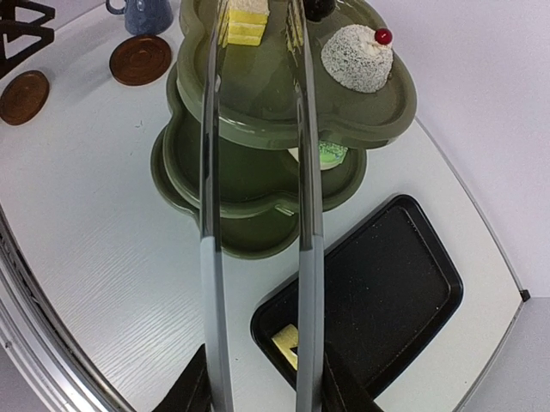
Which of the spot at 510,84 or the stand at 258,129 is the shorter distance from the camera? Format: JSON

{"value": "stand at 258,129"}

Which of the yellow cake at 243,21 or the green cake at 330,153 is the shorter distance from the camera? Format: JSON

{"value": "yellow cake"}

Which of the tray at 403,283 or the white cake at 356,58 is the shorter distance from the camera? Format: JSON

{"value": "white cake"}

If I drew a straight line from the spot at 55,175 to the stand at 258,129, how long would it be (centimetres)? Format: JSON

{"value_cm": 38.4}

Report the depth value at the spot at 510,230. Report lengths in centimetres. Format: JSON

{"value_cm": 48.3}

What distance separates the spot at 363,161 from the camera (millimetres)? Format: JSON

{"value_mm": 310}

